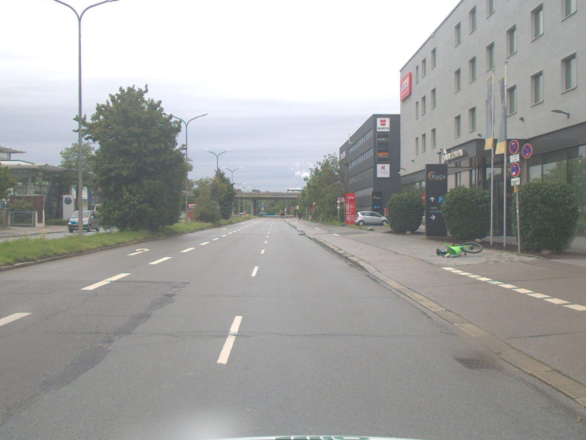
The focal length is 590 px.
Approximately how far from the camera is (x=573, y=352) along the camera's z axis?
6.49 m

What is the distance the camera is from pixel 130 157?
1324 inches

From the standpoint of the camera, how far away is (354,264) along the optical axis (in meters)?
18.5

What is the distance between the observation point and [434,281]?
12.9 m

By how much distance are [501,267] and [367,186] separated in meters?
59.6

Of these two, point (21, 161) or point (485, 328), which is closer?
point (485, 328)

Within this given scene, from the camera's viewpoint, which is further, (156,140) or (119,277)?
(156,140)

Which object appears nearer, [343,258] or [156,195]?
[343,258]

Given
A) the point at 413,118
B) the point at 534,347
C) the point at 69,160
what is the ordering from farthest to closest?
the point at 69,160, the point at 413,118, the point at 534,347

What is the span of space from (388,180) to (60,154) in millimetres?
43338

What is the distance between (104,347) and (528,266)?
36.6 feet

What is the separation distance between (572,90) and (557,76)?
160 centimetres

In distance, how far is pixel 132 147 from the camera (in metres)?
32.9

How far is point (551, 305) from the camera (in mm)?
9225

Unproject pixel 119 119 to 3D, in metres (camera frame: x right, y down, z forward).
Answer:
(-9.55, -5.25, 32.49)

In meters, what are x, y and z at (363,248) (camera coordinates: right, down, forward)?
(2.86, 1.10, 23.91)

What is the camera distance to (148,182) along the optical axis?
33.1 metres

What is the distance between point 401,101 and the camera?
199 feet

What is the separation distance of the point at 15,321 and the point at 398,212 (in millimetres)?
32816

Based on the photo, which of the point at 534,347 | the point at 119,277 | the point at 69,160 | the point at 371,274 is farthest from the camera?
the point at 69,160

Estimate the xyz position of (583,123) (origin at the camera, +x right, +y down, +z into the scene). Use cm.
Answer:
(1238, -394, 2521)

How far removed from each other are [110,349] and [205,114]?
169ft

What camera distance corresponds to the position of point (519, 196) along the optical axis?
19.9 metres
